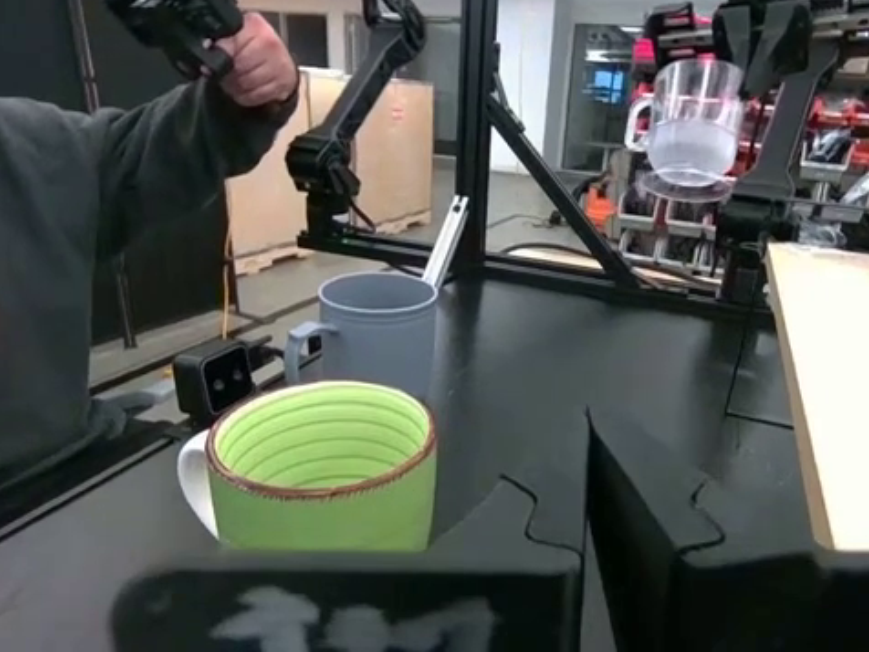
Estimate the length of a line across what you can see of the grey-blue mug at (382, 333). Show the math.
Actual span: about 10.0 cm
Edges: (301, 324), (435, 339)
Span in the image = sqrt((435 - 301)^2 + (339 - 324)^2) = 135 px
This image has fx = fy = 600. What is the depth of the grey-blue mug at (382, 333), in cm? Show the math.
Depth = focal length * actual span / span in the image = 600 * 10.0 / 135 = 44.4 cm
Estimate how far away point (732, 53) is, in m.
0.455
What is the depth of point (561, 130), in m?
4.230
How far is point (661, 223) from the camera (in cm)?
200.6
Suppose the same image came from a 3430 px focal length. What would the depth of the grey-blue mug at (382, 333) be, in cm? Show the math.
Depth = focal length * actual span / span in the image = 3430 * 10.0 / 135 = 254.1 cm
